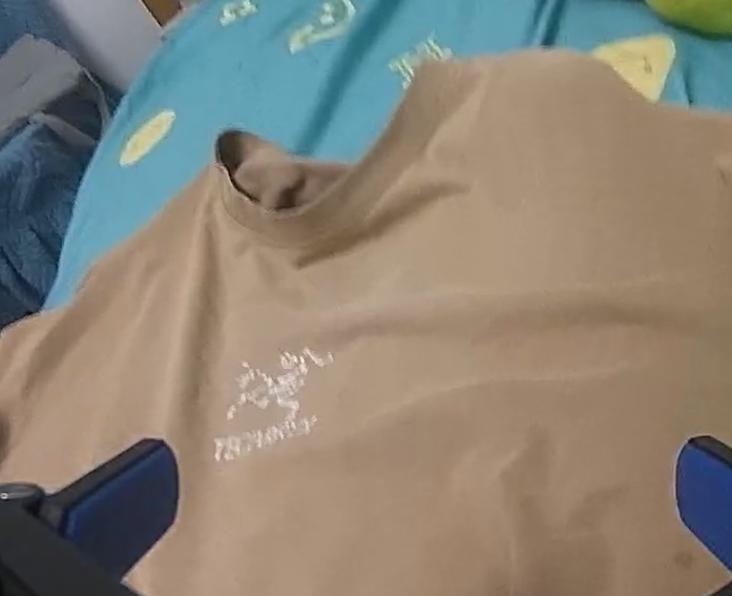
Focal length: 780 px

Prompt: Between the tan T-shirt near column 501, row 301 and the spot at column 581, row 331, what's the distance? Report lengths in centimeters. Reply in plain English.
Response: It comes to 3.8cm.

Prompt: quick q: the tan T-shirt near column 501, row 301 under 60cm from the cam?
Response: Yes.

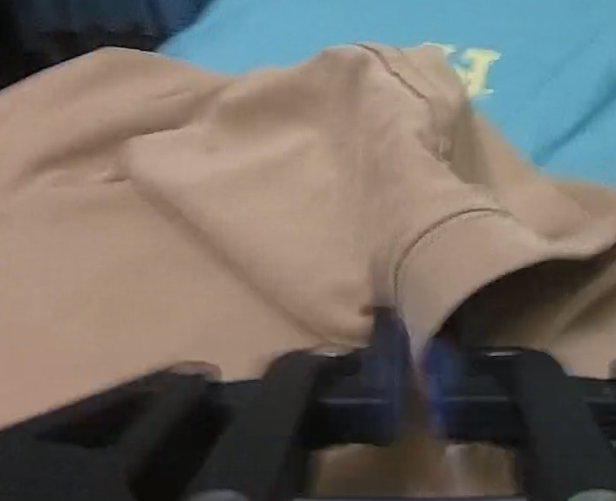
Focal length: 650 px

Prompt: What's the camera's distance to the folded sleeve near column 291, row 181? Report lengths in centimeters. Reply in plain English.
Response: That's 21.4cm.

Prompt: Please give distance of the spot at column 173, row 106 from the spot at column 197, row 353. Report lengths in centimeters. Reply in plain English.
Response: My estimate is 13.7cm.

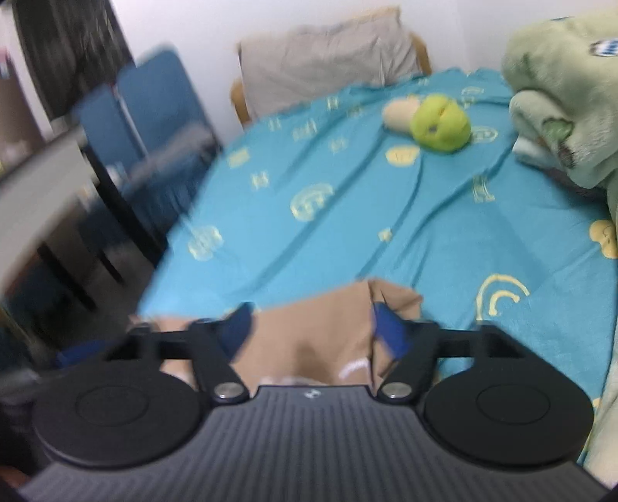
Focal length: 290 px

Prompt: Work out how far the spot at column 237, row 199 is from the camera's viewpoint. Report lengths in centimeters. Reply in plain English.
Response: 52.1cm.

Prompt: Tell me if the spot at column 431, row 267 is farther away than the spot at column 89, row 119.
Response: No.

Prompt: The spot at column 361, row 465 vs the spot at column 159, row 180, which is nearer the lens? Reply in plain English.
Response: The spot at column 361, row 465.

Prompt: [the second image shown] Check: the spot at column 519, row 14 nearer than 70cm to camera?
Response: Yes.

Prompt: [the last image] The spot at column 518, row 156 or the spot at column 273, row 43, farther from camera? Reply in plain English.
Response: Farther: the spot at column 273, row 43

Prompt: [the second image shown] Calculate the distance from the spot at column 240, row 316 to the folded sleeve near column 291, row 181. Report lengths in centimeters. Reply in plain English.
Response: approx 5.0cm

